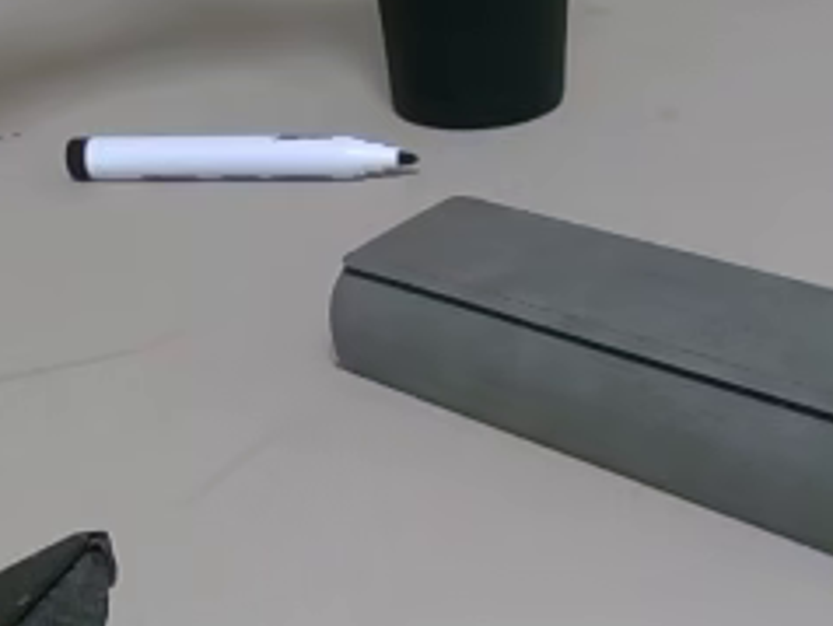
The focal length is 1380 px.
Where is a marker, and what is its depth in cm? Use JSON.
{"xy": [103, 155], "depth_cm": 43.3}
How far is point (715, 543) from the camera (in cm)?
27.3
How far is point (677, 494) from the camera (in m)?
0.288
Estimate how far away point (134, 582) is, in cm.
26.5
